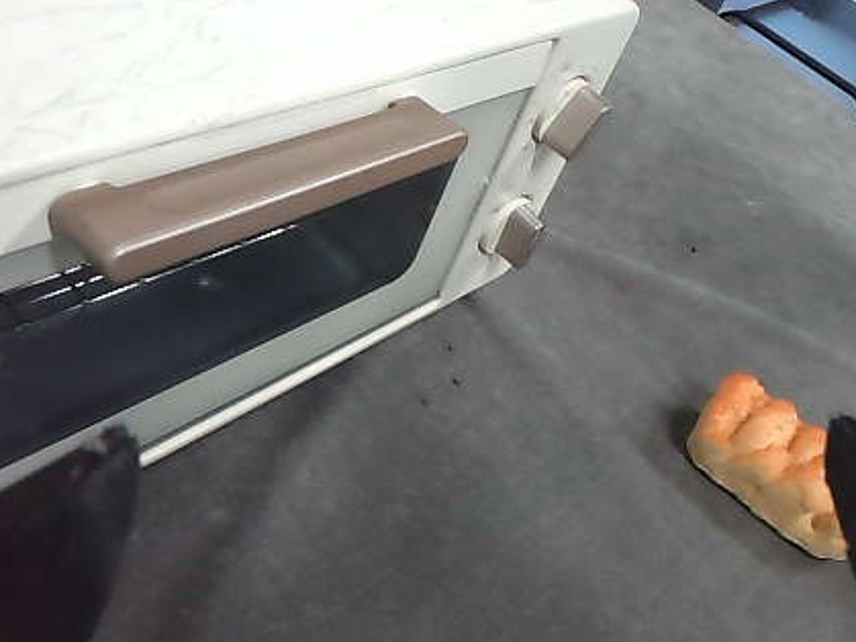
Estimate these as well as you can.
What's the distance between the gripper's fingertips and the golden-brown bread?
Answer:
0.39 metres.
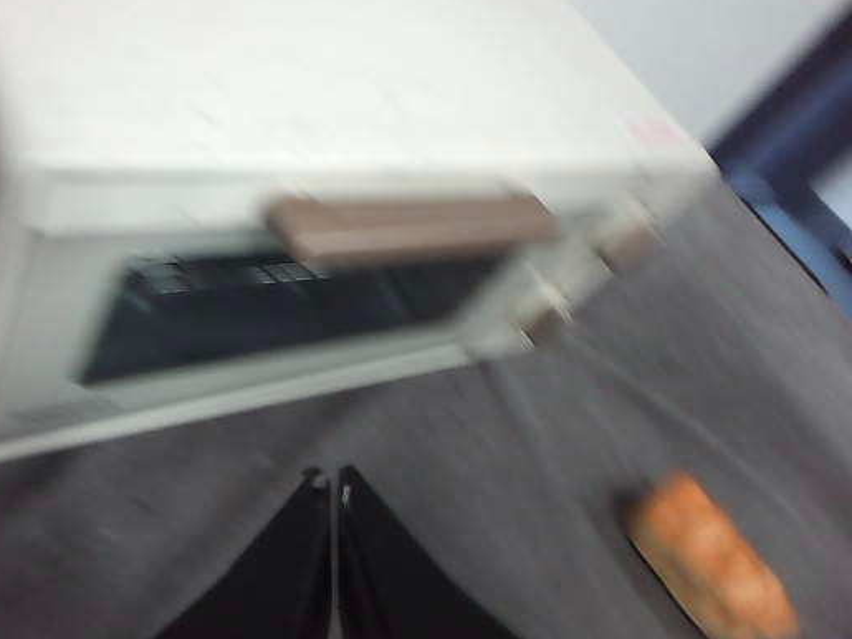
What's the distance between the gripper's fingertips and the bread?
Answer:
0.42 metres.
